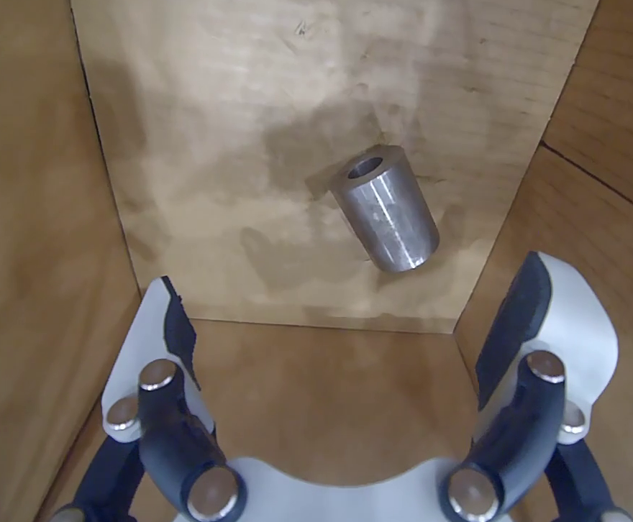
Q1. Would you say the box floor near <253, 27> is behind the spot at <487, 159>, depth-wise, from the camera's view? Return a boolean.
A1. false

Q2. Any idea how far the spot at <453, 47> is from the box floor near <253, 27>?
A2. 89 mm

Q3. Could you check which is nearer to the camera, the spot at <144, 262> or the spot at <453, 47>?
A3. the spot at <453, 47>

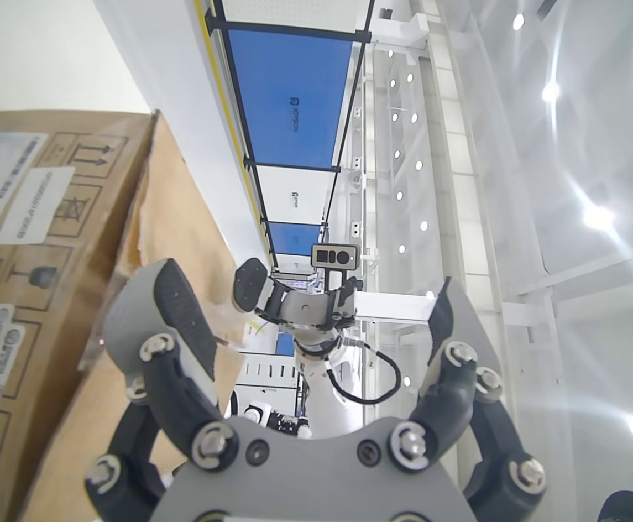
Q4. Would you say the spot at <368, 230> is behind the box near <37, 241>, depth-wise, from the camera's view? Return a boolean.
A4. true

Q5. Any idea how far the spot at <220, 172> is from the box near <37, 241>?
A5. 2637 mm

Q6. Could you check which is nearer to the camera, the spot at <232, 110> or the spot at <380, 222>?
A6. the spot at <232, 110>

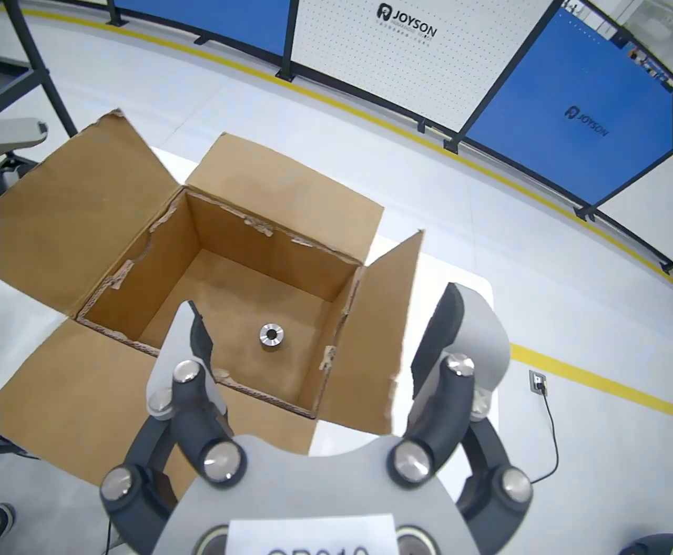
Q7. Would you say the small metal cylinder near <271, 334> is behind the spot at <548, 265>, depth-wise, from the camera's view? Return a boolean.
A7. false

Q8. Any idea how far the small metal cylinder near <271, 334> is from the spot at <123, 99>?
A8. 1914 mm

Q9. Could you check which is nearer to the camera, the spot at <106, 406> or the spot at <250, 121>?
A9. the spot at <106, 406>

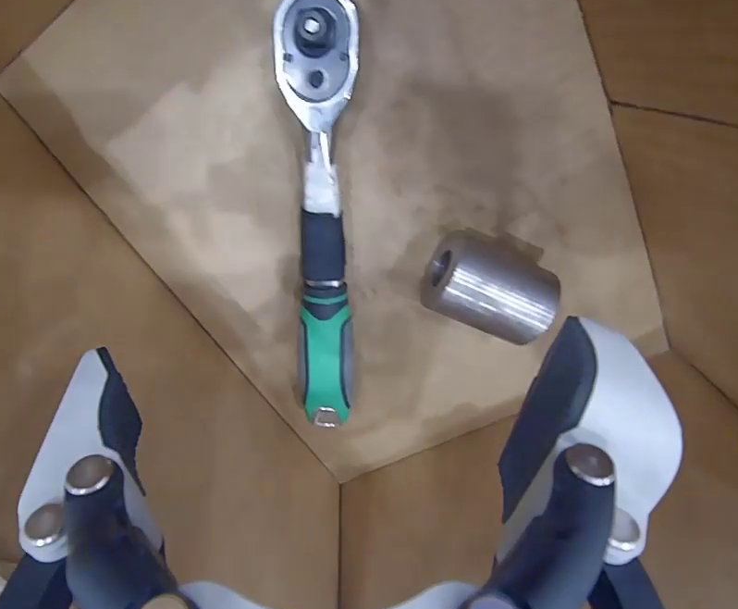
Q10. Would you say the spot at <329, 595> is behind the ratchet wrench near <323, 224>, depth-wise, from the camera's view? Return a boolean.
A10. true

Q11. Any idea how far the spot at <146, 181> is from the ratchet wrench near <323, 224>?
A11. 87 mm

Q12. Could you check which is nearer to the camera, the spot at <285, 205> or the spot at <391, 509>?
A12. the spot at <285, 205>

